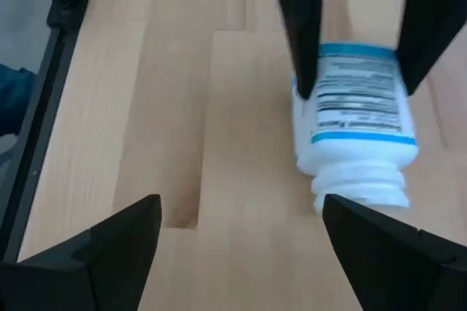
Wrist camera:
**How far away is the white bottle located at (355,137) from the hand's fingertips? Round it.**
6cm

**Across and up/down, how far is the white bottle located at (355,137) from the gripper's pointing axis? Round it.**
5cm right / 2cm up

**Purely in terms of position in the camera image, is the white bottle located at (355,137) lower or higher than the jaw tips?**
higher

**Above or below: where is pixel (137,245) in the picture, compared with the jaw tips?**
below

